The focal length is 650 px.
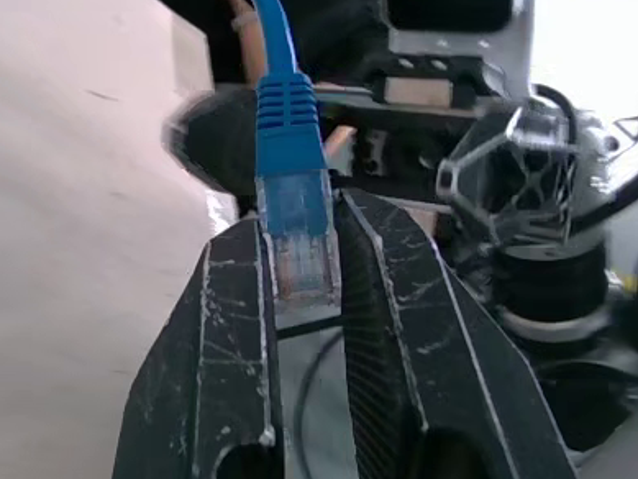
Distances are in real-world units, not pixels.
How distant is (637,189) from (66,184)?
0.826 ft

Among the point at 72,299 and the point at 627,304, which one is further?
the point at 627,304

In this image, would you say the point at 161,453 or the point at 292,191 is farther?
the point at 292,191

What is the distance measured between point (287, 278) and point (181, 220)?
0.863 ft

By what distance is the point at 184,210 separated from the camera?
0.356 meters

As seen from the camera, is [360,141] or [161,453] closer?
[161,453]

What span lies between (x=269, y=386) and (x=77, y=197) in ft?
0.830

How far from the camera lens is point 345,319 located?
89mm

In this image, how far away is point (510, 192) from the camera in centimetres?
19.4

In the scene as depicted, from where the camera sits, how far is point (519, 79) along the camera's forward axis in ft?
0.641

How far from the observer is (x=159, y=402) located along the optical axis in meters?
0.063

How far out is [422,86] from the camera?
190mm

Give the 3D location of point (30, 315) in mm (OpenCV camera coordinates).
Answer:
(-100, 27, 217)

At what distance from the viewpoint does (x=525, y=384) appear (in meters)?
0.067

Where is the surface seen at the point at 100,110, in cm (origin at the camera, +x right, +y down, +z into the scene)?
(-13.0, -7.7, 37.1)

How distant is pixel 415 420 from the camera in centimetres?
6.3

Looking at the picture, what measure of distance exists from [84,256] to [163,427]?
21.7cm

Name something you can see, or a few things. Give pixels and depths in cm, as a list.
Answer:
- plug (302, 245): 9.4 cm
